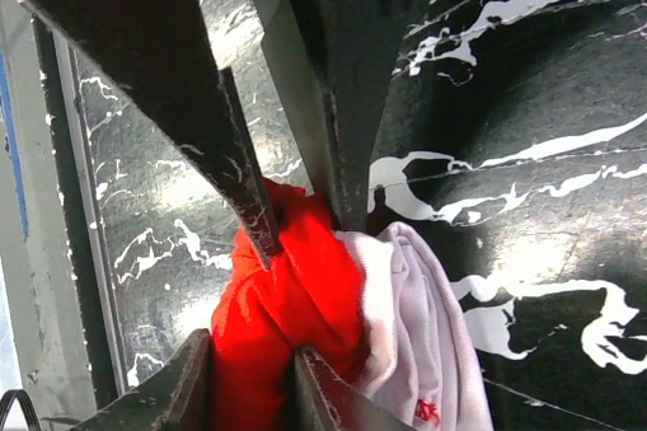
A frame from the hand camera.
[INFO] finger-to-red fabric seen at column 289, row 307 gap: 0.028 metres
